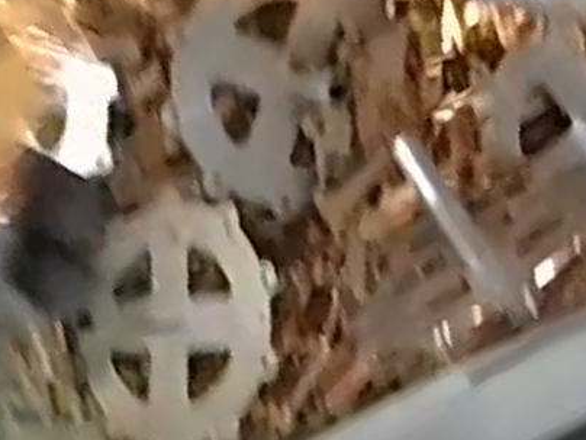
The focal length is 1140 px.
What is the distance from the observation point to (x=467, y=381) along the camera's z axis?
16.01 inches

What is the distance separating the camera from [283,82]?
598 millimetres

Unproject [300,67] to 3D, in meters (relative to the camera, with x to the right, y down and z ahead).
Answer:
(0.004, -0.079, 0.587)

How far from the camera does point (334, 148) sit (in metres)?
0.59

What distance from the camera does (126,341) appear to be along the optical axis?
63.2 centimetres

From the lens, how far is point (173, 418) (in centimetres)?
60.6

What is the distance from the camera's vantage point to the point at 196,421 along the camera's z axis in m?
0.60

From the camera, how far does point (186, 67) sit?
0.57 metres

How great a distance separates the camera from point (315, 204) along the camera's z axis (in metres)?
0.61

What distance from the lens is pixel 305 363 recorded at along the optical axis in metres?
0.58
